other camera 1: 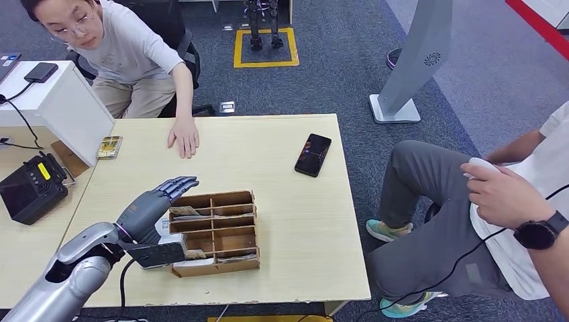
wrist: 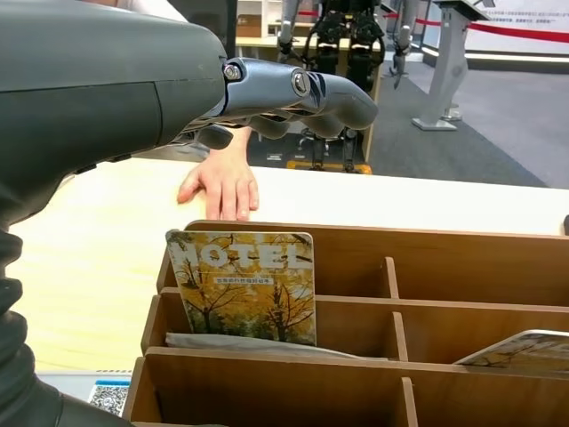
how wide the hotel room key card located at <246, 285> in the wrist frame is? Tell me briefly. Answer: Approximately 49 mm.
